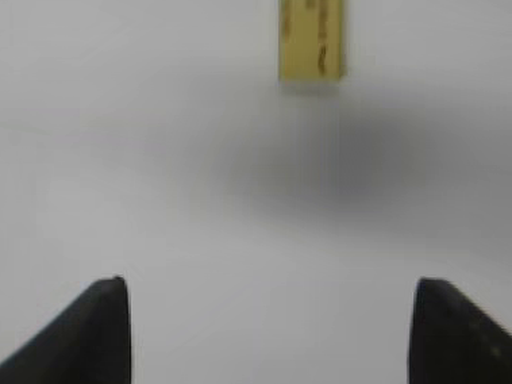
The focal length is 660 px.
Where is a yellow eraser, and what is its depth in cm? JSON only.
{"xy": [311, 4], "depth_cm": 21.8}
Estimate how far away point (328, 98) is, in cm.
23.2
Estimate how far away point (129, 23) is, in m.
0.235
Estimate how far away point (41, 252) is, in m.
0.244
